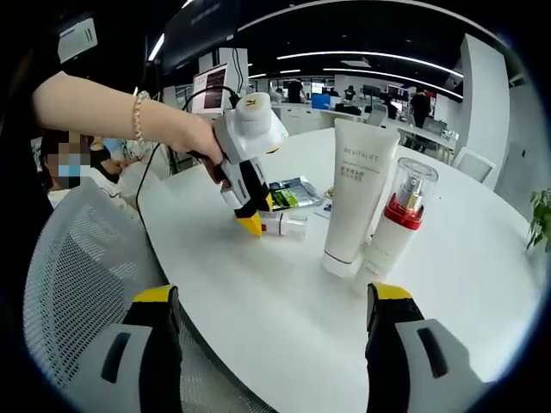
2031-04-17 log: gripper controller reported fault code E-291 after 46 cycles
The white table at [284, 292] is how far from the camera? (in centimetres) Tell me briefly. I'd estimate 21.0 centimetres.
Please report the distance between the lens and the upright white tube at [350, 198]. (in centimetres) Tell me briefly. Its depth is about 16.6 centimetres.
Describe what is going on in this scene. In an office, someone wearing a beaded bracelet holds a white and black gripper with yellow tips over items on a white table. Cosmetic containers stand nearby on the table, and the jaws of another gripper show at the bottom of the view. Desks and people can be seen in the background.
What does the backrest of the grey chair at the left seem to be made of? It seems to be made of mesh.
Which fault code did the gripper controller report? E-291
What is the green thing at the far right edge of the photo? It is a leafy plant.
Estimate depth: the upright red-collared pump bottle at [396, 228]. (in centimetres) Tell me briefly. The upright red-collared pump bottle at [396, 228] sits about 12.9 centimetres away.
